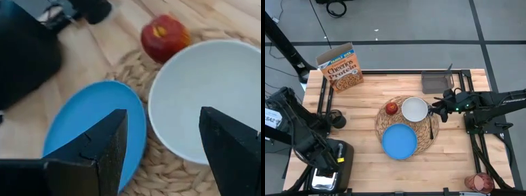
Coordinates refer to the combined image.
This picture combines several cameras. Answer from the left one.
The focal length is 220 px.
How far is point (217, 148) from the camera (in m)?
0.087
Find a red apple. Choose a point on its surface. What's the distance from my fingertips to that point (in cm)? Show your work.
Where the fingertips would meet: pixel (165, 112), depth ≈ 10.9 cm
Red apple: pixel (165, 36), depth ≈ 32.1 cm
Forward = object depth - fingertip depth = 32.1 - 10.9 = 21.2 cm
Right of the fingertips ≈ 1.9 cm
Down from the fingertips ≈ -7.5 cm
Straight-line distance = √(forward² + right² + down²) = √(21.2² + 1.9² + (-7.5)²) = 22.6 cm
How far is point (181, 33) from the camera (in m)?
0.322
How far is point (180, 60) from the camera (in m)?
0.300
